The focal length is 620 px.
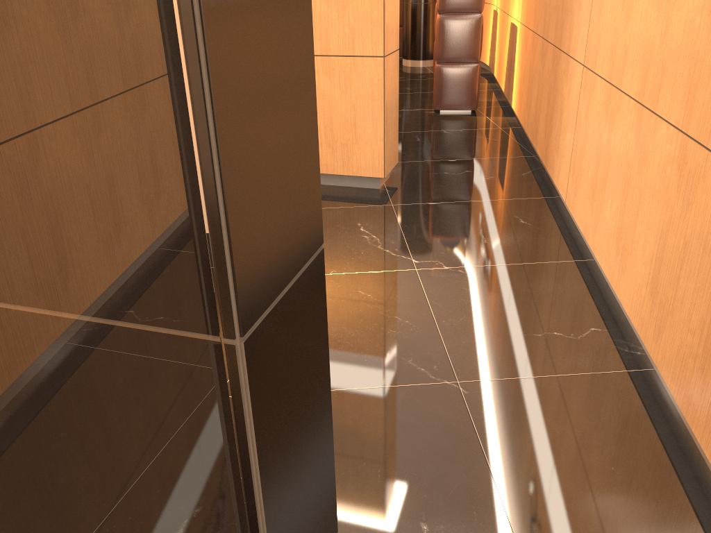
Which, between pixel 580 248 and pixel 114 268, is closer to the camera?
pixel 114 268

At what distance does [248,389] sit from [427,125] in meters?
5.51

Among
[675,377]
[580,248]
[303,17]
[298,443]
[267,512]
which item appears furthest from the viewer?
[580,248]

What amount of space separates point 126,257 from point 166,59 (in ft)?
0.85

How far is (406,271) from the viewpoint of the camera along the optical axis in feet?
10.8

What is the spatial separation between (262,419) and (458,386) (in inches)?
55.2

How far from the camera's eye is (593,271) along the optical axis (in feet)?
10.6

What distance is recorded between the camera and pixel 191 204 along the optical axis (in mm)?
845

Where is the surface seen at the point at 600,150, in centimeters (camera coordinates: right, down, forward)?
(124, -59, 313)

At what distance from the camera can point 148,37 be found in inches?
27.6

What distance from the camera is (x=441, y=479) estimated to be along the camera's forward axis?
1962mm

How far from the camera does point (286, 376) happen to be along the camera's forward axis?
1.21m

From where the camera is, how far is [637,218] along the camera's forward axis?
255 cm

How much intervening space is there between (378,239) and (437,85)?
11.5ft

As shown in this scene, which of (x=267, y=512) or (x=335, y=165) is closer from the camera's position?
(x=267, y=512)

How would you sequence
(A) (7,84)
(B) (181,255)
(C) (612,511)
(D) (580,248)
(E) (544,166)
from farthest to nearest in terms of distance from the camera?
1. (E) (544,166)
2. (D) (580,248)
3. (C) (612,511)
4. (B) (181,255)
5. (A) (7,84)

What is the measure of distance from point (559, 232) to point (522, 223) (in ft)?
0.79

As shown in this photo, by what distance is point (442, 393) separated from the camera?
2.35m

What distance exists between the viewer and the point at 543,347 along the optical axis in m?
2.62

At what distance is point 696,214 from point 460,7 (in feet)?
16.1

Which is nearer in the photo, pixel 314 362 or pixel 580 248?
pixel 314 362

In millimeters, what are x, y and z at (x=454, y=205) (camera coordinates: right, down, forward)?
(671, -417, 4176)

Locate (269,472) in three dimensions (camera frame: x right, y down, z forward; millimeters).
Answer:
(-165, 394, 1175)
